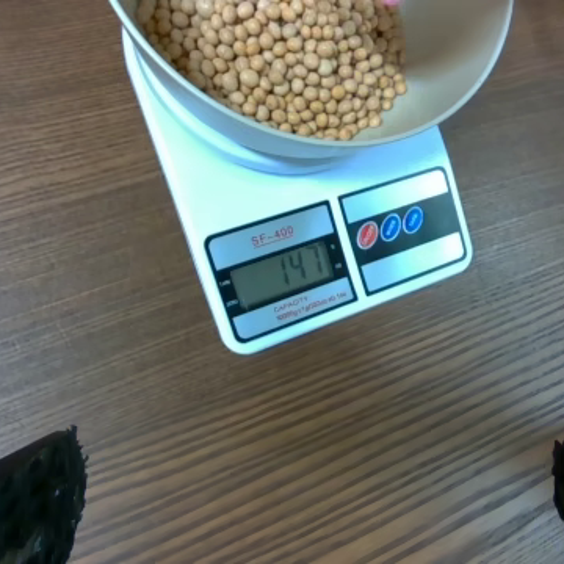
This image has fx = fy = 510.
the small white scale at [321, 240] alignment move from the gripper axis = left 0.5 cm; down 2.4 cm
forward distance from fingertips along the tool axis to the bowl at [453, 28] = 19.0 cm
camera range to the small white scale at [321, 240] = 26.4 cm
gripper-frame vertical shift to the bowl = up 7.5 cm
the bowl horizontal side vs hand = right
